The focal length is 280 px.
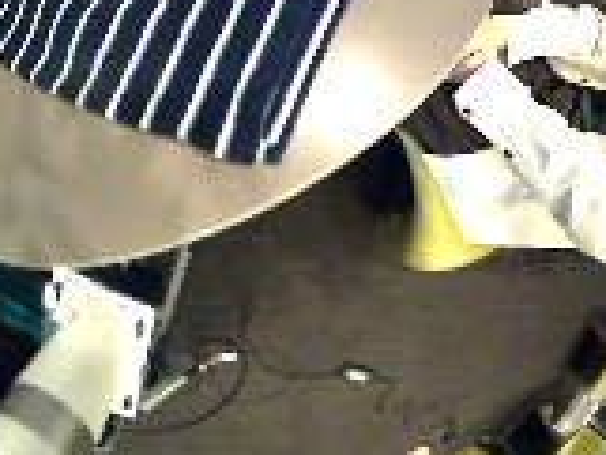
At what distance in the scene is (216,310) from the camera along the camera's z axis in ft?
3.418

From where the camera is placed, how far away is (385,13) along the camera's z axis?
7.34 inches

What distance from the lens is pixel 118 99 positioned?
17.0cm

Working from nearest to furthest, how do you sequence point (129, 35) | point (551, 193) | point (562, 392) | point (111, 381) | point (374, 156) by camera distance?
point (129, 35)
point (111, 381)
point (551, 193)
point (374, 156)
point (562, 392)

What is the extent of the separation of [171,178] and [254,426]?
1.466 metres

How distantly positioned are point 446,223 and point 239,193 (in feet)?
1.671

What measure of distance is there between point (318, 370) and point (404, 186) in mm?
873

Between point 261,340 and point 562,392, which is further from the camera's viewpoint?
point 562,392

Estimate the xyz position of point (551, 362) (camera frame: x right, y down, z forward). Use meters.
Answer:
(1.871, 1.080, 1.531)

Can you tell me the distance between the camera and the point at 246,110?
7.27 inches

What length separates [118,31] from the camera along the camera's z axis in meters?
0.158

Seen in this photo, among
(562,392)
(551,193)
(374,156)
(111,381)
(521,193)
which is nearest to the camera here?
(111,381)

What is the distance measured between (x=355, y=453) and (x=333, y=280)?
1219mm

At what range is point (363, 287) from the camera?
109.7cm

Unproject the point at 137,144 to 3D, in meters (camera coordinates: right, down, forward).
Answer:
(-0.122, -0.059, 0.189)

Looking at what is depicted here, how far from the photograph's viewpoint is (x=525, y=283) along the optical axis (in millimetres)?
1249

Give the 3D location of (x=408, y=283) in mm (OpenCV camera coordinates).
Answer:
(439, 241, 1124)

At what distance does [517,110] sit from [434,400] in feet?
5.428

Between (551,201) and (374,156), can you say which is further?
(374,156)

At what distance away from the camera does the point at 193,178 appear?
20.1 cm

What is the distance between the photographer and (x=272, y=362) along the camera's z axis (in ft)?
3.736

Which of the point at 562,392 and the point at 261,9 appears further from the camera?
the point at 562,392

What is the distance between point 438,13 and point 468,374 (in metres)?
1.778
